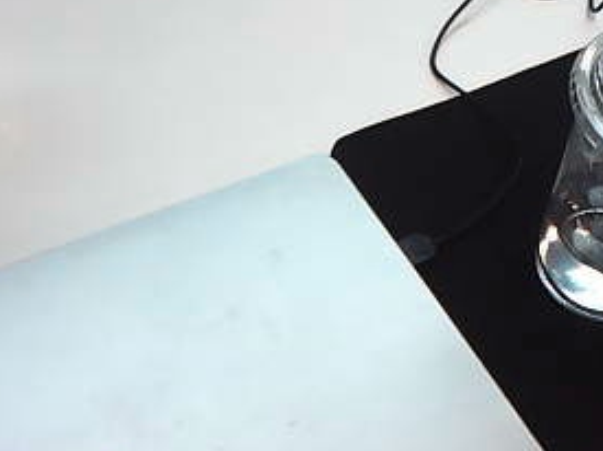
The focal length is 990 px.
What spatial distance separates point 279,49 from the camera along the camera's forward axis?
1.826 ft

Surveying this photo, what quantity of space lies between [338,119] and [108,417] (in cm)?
20.0

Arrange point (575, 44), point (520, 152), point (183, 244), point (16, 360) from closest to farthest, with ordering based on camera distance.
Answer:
point (16, 360) → point (183, 244) → point (520, 152) → point (575, 44)

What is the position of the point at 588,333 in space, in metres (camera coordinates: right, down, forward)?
(0.133, 0.051, 0.456)

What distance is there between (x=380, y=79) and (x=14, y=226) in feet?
0.659

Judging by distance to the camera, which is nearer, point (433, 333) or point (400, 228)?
point (433, 333)

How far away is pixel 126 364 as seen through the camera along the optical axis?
417mm

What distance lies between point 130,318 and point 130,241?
38mm

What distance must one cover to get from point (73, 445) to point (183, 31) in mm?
247

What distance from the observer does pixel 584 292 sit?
44.9cm

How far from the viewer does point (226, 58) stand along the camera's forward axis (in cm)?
54.9

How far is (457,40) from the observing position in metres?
0.576

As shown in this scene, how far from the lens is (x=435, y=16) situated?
586mm

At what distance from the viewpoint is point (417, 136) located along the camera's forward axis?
521mm

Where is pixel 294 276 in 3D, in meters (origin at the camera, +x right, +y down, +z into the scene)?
(-0.003, 0.022, 0.447)

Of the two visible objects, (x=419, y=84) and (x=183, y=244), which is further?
(x=419, y=84)

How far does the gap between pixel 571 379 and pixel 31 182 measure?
26.3cm

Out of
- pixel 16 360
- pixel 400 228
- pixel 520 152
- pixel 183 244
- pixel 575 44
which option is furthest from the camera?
pixel 575 44

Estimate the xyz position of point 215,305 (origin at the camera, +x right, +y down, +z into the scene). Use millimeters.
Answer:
(-35, 33, 436)

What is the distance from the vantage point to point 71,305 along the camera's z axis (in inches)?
16.97

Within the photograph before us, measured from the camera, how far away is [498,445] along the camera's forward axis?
0.407m

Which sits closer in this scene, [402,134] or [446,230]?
[446,230]

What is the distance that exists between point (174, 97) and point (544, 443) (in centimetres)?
25.4
